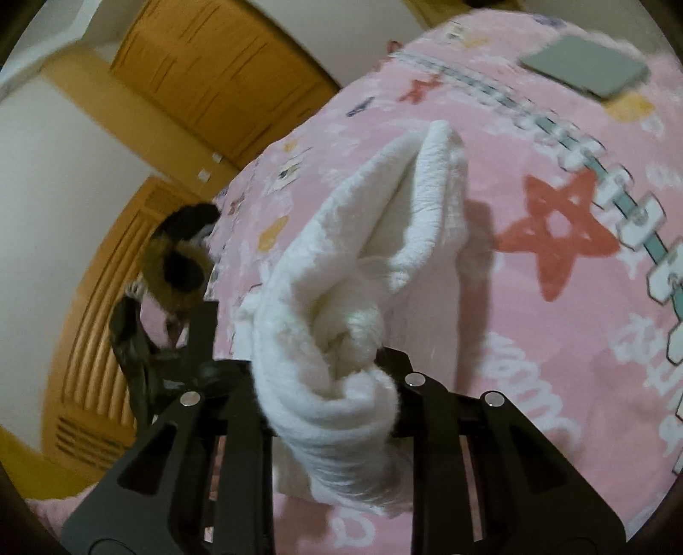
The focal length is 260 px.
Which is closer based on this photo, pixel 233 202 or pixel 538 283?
pixel 538 283

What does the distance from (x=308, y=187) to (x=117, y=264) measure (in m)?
1.096

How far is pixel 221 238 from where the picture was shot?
96.3 cm

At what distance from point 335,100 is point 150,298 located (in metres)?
1.090

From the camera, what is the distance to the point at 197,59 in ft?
3.819

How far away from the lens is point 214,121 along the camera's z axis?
5.194ft

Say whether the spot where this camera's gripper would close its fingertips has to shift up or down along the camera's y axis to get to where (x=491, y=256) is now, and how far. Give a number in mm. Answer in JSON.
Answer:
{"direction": "up", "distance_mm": 44}

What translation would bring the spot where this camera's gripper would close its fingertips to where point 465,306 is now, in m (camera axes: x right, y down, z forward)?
(0.116, 0.004, 0.103)

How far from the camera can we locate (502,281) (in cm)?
21.4

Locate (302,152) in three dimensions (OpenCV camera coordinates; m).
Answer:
(-0.142, -0.388, 0.853)

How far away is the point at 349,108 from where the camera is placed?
0.802m

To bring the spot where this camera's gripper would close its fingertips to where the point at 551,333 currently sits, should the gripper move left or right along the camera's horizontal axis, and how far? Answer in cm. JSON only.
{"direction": "right", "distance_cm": 16.7}

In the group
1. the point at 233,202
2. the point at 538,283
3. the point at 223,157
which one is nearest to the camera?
the point at 538,283

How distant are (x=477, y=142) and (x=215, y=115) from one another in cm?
189.5

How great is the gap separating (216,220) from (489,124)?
4.033 feet

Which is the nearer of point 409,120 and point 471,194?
point 471,194

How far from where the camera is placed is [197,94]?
1382 millimetres

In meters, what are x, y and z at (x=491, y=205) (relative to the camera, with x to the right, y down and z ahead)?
(0.174, -0.069, 0.269)

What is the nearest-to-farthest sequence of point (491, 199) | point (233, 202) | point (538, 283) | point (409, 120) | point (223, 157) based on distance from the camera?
point (538, 283), point (491, 199), point (409, 120), point (233, 202), point (223, 157)

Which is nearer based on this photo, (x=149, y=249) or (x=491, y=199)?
(x=491, y=199)

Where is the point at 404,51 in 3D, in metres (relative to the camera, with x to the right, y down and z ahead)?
(0.250, -0.863, 0.785)

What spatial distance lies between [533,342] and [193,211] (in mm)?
1378

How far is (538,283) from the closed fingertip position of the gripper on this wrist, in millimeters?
192

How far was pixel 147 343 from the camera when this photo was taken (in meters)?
0.659

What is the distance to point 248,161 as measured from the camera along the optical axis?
1899 millimetres

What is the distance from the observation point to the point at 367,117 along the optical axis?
659 mm

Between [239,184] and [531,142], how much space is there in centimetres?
129.6
